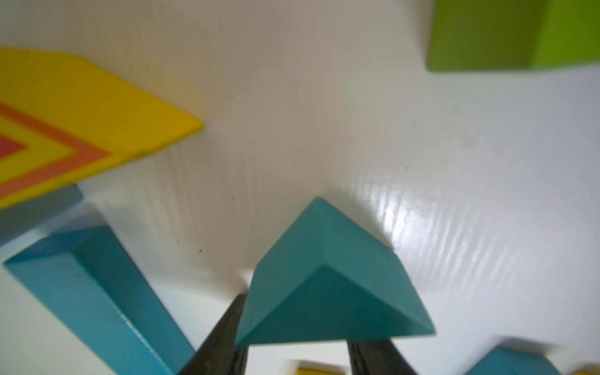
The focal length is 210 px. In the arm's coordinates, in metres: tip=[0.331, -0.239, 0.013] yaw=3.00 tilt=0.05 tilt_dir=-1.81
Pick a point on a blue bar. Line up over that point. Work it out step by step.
Blue bar: at (97, 292)
Going straight down, the gripper lands at: (300, 302)
Error right in the picture ≈ -0.074 m
Error up in the picture ≈ 0.021 m
Picture right, in the arm's axes = (cos(yaw), sin(yaw)) = (cos(3.00), sin(3.00)) = (-0.990, 0.141)
Picture up, in the arm's axes = (-sin(yaw), cos(yaw)) = (-0.141, -0.990)
Move = error right · picture right + error up · picture up = -0.074 · (-0.990, 0.141) + 0.021 · (-0.141, -0.990) = (0.070, -0.031) m
New position = tip + move = (0.331, -0.239) + (0.070, -0.031) = (0.401, -0.270) m
Distance to move = √(0.070² + (-0.031)²) = 0.077 m
Lined up already (within 0.02 m)? 0.077 ≥ 0.02, so no
